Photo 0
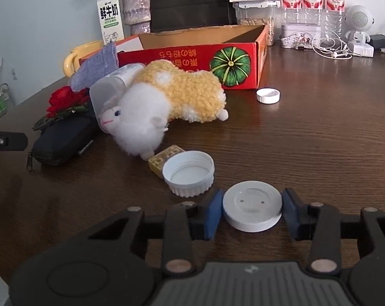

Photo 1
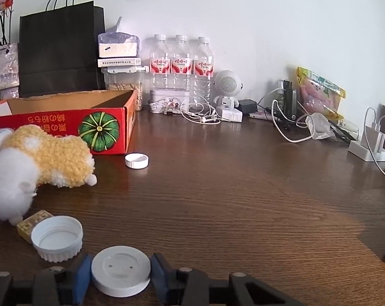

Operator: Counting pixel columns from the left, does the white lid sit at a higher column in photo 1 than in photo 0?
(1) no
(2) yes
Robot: (1)
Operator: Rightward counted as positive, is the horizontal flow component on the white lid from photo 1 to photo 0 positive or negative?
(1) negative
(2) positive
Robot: (2)
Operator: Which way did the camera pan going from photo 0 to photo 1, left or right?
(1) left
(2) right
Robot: (2)
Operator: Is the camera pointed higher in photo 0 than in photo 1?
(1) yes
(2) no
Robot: (2)
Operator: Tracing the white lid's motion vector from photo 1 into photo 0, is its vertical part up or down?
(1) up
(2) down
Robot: (1)
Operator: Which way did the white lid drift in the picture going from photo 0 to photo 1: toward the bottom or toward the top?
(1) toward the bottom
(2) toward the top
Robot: (1)
